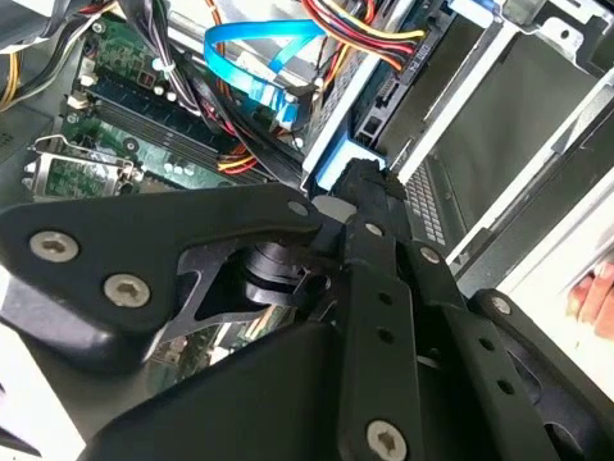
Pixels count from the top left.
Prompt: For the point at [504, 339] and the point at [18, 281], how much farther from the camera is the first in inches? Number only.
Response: 1.7

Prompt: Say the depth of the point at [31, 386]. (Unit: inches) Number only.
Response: 2.7

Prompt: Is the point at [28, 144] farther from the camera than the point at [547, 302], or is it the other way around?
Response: point at [547, 302]

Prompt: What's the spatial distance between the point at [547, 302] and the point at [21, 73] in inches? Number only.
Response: 18.6

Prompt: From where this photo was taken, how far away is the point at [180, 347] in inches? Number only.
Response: 18.6

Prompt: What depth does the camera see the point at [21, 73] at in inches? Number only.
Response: 14.1

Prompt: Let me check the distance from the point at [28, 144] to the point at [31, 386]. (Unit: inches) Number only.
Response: 13.3

